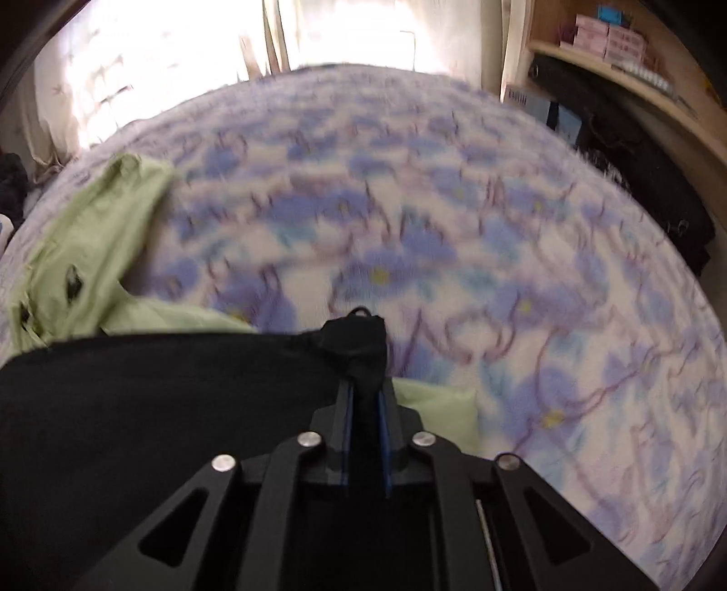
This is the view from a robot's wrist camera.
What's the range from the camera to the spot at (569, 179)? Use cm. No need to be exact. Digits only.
23
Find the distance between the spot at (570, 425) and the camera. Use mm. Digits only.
113
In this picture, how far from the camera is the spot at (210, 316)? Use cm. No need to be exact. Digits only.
14
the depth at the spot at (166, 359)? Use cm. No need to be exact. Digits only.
12
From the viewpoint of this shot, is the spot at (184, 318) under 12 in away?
yes
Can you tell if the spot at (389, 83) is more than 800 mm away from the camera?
no
